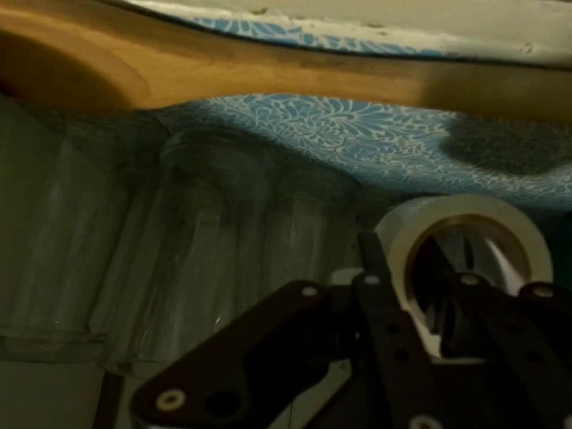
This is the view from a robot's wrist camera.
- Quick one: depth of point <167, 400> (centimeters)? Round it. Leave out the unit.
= 8
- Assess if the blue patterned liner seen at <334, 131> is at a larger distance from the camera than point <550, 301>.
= yes
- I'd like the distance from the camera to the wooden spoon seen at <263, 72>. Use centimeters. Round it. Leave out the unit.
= 16
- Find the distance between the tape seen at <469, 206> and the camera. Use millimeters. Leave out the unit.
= 158
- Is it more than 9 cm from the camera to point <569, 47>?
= yes
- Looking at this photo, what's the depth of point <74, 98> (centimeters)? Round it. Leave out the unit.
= 21
